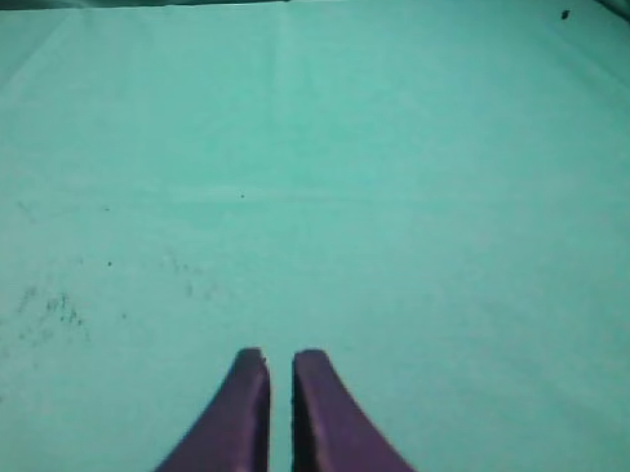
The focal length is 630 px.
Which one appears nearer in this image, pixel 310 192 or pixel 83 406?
pixel 83 406

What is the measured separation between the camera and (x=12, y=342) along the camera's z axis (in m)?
0.31

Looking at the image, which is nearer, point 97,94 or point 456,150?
point 456,150

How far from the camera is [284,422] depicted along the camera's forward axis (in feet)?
0.89

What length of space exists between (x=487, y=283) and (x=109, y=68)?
386 millimetres

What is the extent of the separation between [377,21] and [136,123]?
0.27 m

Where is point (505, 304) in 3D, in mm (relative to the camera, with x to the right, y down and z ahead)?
(94, 34, 322)

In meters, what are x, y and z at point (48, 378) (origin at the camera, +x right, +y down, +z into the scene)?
(-0.124, 0.066, 0.293)

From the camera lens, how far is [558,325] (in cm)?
31.2

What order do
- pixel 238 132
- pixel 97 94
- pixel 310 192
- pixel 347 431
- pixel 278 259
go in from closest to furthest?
pixel 347 431, pixel 278 259, pixel 310 192, pixel 238 132, pixel 97 94

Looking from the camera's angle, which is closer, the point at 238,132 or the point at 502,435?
the point at 502,435

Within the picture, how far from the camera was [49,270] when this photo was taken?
35.0 centimetres

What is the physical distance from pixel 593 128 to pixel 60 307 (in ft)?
1.20

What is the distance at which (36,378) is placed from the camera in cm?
29.3

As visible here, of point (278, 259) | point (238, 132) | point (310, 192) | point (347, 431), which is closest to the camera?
point (347, 431)

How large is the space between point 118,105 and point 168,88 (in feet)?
0.15

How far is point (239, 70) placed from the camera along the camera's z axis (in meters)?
0.54

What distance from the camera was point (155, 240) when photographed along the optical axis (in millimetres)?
367

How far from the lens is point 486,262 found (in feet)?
1.14

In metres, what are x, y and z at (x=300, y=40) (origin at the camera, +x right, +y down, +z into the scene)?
(-0.014, -0.182, 0.582)

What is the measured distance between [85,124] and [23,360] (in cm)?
23.0

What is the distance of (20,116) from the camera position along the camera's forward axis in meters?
0.49

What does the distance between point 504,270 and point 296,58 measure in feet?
0.97
